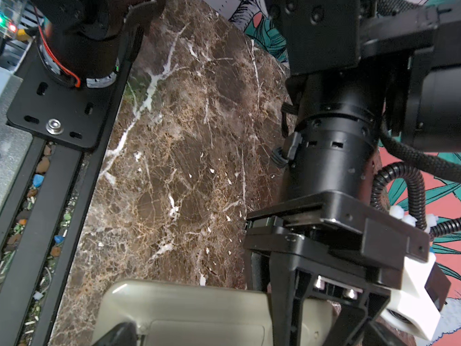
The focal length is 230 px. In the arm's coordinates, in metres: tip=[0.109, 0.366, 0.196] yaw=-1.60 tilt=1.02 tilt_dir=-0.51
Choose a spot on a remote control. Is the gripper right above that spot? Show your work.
Remote control: pixel (171, 303)
Where the gripper would land: (220, 332)
Error right in the picture ≈ -0.023 m
Error up in the picture ≈ 0.012 m
Picture right, in the arm's axes = (cos(yaw), sin(yaw)) = (cos(-1.60), sin(-1.60)) = (-0.029, -1.000)
Picture up, in the arm's axes = (-sin(yaw), cos(yaw)) = (1.000, -0.029)
Move = error right × picture right + error up × picture up = -0.023 × (-0.029, -1.000) + 0.012 × (1.000, -0.029) = (0.013, 0.023) m
Goal = tip + move = (0.109, 0.366) + (0.013, 0.023) = (0.122, 0.389) m
Distance to move = √(0.013² + 0.023²) = 0.026 m
Lined up (within 0.02 m)? 0.026 ≥ 0.02, so no
